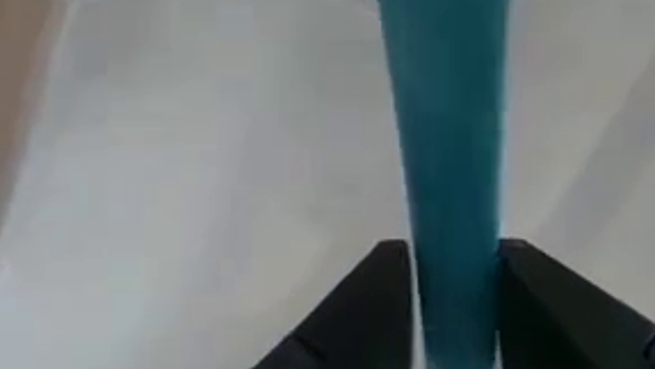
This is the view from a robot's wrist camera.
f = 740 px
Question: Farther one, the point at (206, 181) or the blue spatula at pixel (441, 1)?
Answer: the point at (206, 181)

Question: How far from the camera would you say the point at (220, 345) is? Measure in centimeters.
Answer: 15.7 centimeters

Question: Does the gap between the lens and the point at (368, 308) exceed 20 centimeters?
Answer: no

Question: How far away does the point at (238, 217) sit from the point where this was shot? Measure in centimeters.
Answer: 14.0 centimeters

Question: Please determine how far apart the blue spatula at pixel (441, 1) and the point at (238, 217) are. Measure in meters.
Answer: 0.074 meters

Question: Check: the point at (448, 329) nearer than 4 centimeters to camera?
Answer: no

